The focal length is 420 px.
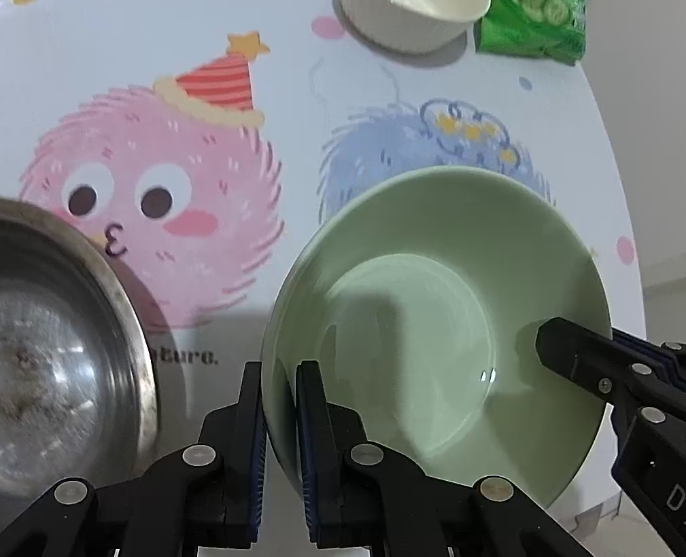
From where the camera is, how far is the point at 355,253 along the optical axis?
5.69 inches

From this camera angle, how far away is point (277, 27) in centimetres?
25.9

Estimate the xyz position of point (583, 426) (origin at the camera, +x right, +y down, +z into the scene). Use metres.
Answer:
(0.088, 0.053, 0.127)

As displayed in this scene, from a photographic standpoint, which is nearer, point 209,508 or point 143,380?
point 209,508

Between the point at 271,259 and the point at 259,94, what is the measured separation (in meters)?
0.109

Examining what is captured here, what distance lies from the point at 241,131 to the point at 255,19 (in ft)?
0.328

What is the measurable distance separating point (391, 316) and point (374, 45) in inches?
8.64

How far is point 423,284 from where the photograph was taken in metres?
0.164

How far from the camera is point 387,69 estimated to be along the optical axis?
27.4cm

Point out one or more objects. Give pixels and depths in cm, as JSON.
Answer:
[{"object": "green plate", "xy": [438, 333], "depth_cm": 16.5}, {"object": "steel bowl", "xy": [3, 373], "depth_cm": 17.3}]

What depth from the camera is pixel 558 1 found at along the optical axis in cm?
26.1

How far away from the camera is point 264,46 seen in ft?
0.831

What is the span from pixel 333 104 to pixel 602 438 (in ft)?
1.062

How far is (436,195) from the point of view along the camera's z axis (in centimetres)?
12.9

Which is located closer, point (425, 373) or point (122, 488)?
point (122, 488)

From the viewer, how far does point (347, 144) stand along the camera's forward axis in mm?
254

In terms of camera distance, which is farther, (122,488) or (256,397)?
(256,397)

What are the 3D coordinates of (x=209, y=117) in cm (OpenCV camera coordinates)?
(-8.0, -9.9, 23.4)
